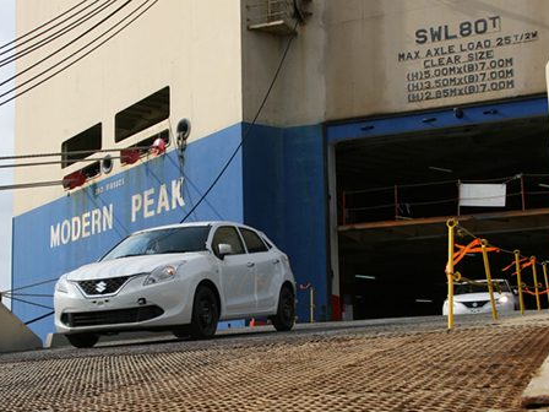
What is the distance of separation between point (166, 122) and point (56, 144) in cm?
830

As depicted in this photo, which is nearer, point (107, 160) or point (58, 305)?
point (58, 305)

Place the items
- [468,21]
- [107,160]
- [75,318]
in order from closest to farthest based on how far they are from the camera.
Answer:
[75,318], [468,21], [107,160]

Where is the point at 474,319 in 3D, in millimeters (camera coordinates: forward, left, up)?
(12153, -2630, -1490)

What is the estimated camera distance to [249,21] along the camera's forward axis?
2504cm

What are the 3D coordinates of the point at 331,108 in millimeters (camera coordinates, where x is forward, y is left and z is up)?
(25218, -1563, 2678)

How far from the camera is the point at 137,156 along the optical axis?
93.2 feet

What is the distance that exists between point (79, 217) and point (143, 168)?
4659 millimetres

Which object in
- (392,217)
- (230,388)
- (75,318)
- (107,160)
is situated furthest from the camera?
(392,217)

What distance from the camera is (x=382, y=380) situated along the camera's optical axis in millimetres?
5295

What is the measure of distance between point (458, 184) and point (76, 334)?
1643 centimetres

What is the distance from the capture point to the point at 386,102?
80.6ft

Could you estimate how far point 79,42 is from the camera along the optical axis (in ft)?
108

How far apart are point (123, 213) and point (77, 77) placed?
656 centimetres

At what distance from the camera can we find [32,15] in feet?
122

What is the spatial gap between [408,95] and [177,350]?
1688 centimetres

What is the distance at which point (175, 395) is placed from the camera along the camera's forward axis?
17.8 feet

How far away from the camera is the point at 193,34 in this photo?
26.6 metres

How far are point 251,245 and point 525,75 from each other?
12947mm

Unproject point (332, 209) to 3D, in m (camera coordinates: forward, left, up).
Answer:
(24.95, -1.58, -0.08)

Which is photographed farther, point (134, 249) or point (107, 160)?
point (107, 160)

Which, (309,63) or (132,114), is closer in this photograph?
(309,63)

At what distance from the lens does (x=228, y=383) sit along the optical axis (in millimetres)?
5829
